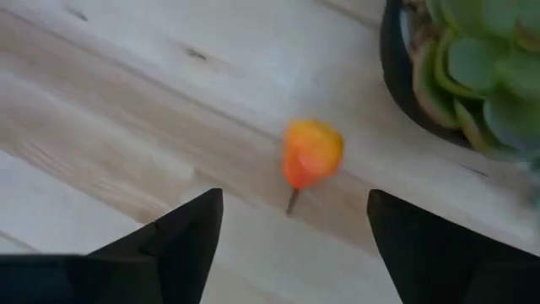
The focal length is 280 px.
Looking at the gripper, is the plant pot at (394, 56) off to its left or its right? right
What's the remaining forward stroke to the plant pot at (394, 56)? [millimetres] Leave out the unit. 13
My hand camera: how far up or down to the potted plant at (461, 68) from my aim? [millimetres] Leave out the unit. Count up as positive. 51
